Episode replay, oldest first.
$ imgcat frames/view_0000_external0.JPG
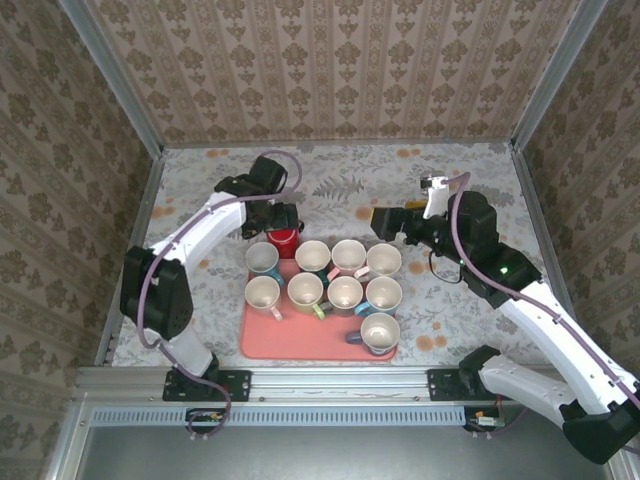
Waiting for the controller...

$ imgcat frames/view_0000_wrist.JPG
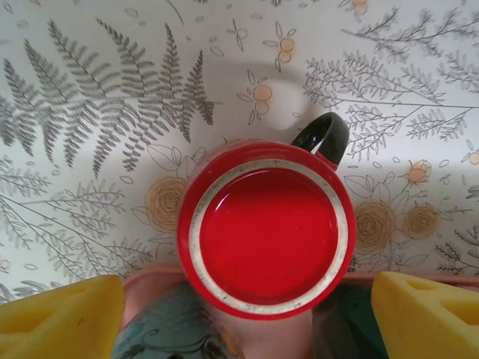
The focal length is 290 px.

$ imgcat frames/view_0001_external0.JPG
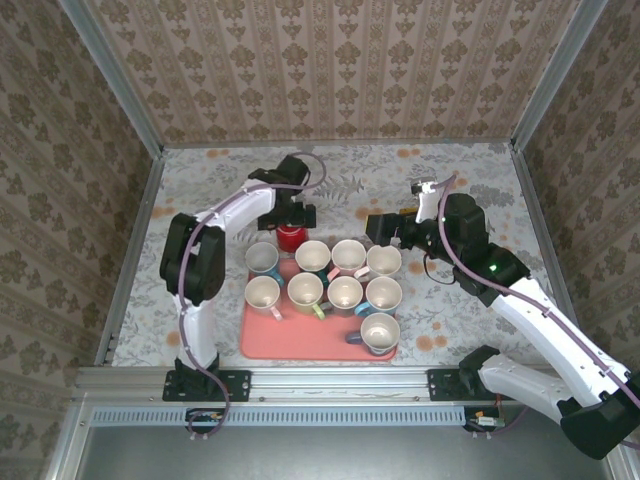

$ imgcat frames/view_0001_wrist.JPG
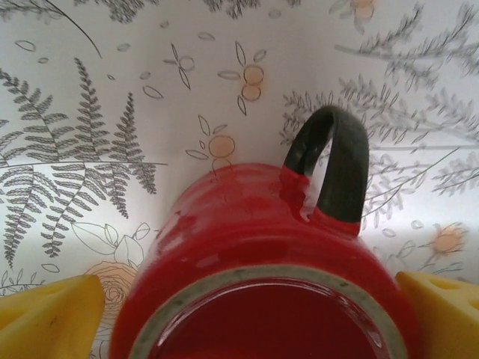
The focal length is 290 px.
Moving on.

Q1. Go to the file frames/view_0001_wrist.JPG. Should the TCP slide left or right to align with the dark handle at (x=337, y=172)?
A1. From what I can see, right.

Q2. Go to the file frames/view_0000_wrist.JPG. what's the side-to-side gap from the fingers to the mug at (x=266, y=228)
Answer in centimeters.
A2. For the mug at (x=266, y=228): 0.8 centimeters right.

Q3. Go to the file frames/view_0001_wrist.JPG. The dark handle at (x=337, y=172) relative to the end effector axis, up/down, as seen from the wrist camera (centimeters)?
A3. Should be 4.0 centimeters up.

